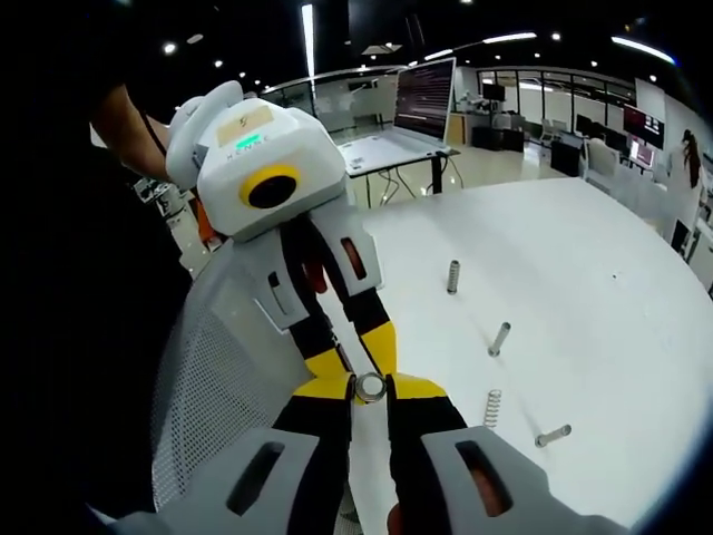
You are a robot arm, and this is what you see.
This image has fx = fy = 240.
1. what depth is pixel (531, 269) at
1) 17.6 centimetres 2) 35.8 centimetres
2) 35.8 centimetres
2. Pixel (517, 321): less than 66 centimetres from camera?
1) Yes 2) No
1) Yes
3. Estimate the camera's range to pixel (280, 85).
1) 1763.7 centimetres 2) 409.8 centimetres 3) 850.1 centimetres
2) 409.8 centimetres
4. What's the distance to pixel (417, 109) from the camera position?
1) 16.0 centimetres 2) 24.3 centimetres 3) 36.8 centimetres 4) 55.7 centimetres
4) 55.7 centimetres
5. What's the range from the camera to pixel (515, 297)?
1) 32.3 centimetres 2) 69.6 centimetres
1) 32.3 centimetres
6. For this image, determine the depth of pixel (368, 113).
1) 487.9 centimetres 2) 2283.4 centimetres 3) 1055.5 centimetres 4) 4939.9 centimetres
1) 487.9 centimetres
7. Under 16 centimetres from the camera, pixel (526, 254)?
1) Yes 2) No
2) No
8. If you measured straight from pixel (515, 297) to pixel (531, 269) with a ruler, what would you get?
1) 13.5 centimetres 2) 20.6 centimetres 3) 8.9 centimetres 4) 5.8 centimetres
3) 8.9 centimetres
